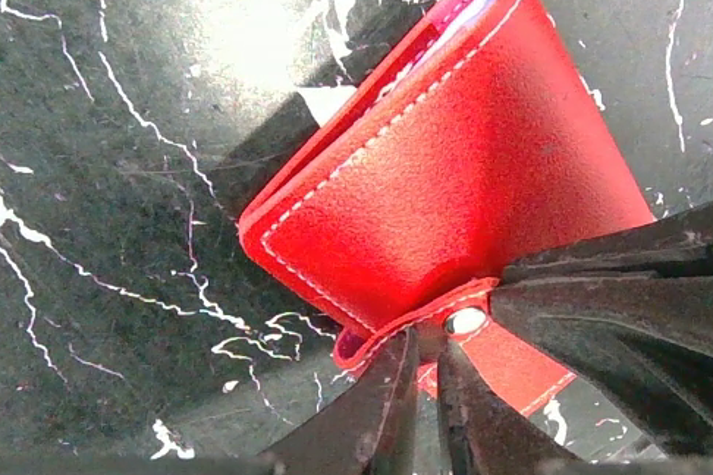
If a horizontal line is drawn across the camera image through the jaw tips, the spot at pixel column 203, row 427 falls below it.
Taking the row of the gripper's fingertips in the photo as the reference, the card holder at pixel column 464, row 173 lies above it.
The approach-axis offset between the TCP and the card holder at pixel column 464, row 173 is 0.015 meters.
